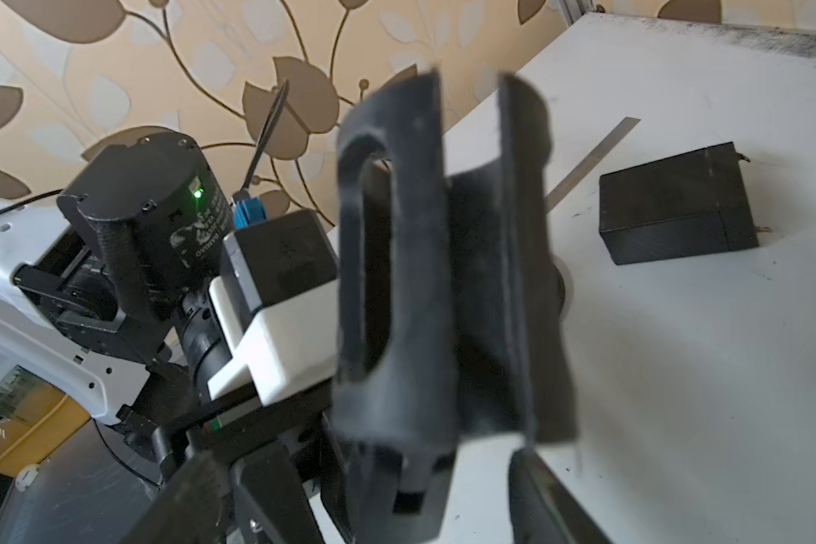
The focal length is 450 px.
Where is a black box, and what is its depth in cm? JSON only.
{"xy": [675, 203], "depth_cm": 35.4}
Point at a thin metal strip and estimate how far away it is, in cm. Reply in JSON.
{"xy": [626, 125], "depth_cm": 50.0}
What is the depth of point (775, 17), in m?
0.468
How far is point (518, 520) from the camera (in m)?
0.087
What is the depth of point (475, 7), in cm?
71.2
